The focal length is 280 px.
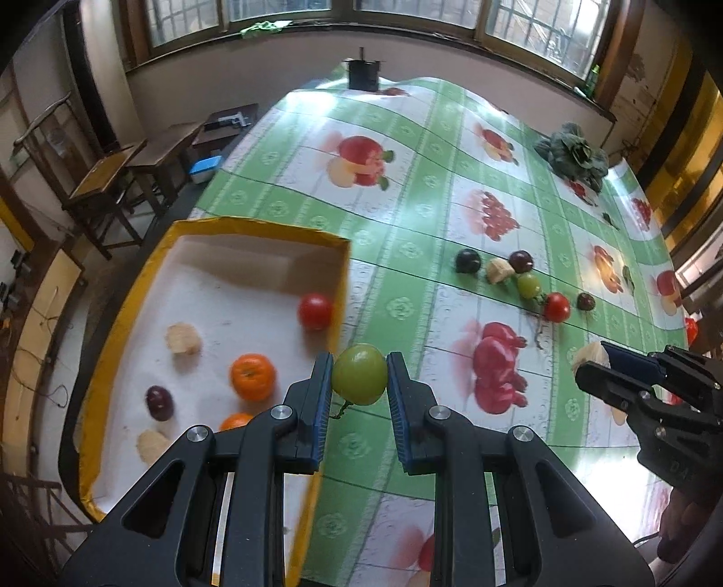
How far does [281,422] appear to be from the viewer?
0.247ft

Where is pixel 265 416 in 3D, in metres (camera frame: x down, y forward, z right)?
(0.038, 0.078, -0.029)

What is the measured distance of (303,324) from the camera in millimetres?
218

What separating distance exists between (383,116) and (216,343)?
1.196ft

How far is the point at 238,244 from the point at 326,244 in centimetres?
9.2

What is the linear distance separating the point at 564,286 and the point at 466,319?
0.523 ft

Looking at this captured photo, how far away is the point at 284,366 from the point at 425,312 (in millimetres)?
133

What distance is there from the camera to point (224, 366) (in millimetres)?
207

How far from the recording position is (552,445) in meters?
0.186

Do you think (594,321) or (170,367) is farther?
(594,321)

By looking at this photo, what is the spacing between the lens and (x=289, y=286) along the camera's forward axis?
25.0 centimetres

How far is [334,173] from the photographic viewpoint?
309 millimetres

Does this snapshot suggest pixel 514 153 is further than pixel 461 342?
Yes

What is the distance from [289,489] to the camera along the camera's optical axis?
0.166 metres

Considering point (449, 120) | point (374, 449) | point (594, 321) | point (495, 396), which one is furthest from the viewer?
point (449, 120)

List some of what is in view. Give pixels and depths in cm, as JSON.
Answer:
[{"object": "red tomato", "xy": [315, 310], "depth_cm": 21.4}, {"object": "green tomato", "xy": [359, 374], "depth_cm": 10.9}]

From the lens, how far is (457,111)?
401 mm

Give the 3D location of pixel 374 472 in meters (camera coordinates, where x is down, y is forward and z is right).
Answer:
(0.134, 0.179, 0.012)
